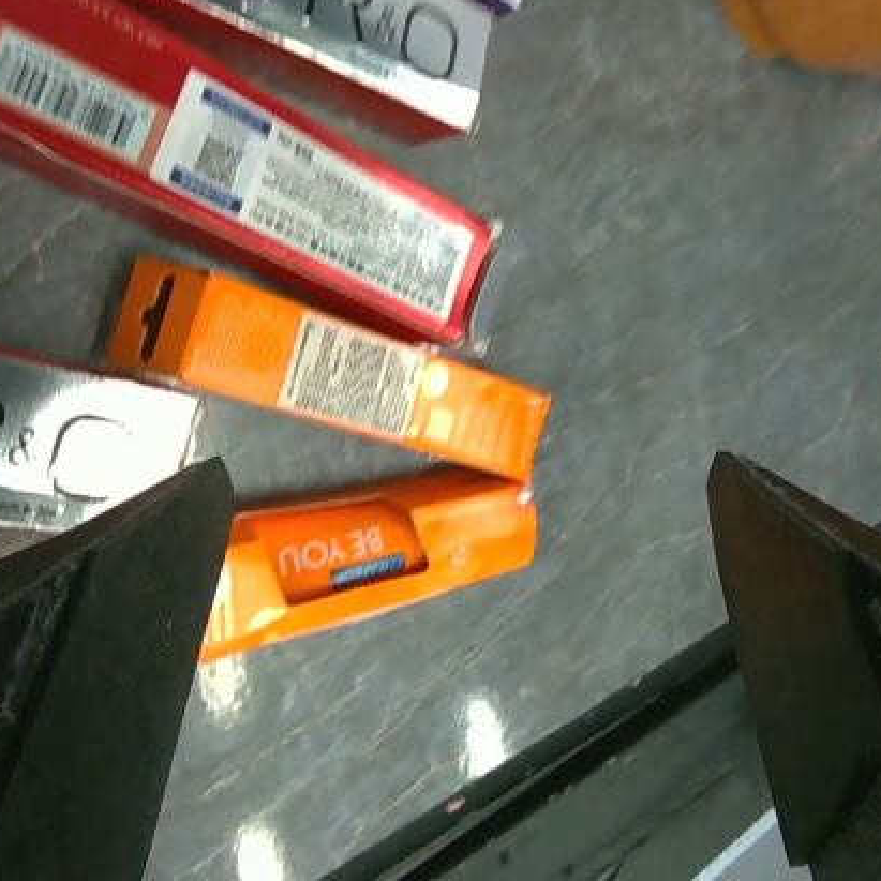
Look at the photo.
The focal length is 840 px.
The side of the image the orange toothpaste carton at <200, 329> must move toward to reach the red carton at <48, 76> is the left.
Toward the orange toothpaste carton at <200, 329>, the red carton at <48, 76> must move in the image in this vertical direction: down.
